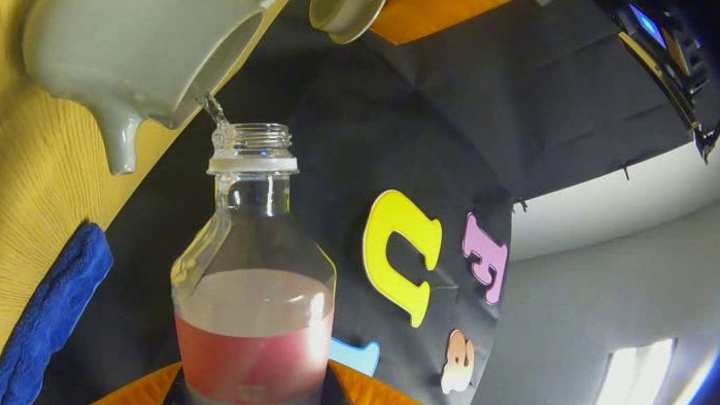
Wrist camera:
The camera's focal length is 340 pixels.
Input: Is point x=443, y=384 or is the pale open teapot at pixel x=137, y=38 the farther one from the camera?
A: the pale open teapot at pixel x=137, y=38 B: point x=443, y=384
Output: B
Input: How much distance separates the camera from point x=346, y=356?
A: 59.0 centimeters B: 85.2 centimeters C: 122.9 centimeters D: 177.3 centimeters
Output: A
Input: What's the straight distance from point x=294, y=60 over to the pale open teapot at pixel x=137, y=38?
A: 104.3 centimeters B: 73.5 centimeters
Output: B
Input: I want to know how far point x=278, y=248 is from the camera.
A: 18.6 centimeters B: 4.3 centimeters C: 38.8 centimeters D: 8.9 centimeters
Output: D
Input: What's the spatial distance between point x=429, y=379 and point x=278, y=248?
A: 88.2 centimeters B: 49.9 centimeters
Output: A
